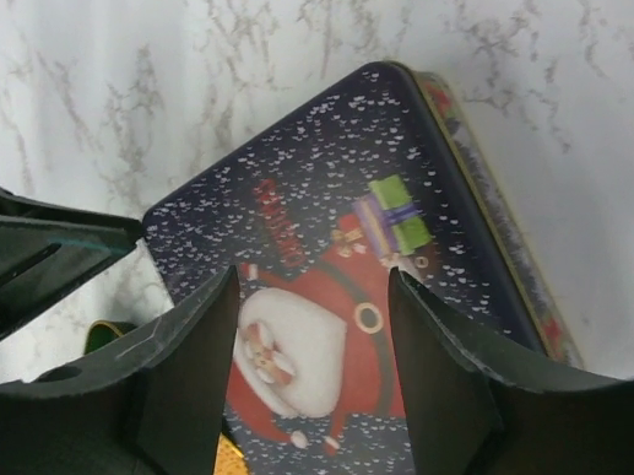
(1) What is the depth of the lid at pixel 343,252 relative to the orange cookie at pixel 228,474, as seen from the camera: farther or closer? Answer in JSON.
Solution: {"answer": "closer"}
(2) To back off from the lid at pixel 343,252, should the gripper slide right or left? Answer in JSON.
Solution: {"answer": "left"}
(3) I need the orange cookie at pixel 228,474 at the lid at pixel 343,252. Do I move it left or right in the picture? Answer in JSON.
Solution: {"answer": "right"}
(4) vertically in the picture, does the lid at pixel 343,252 go down or up to reach the orange cookie at pixel 228,474? Answer in JSON.
Solution: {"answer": "down"}
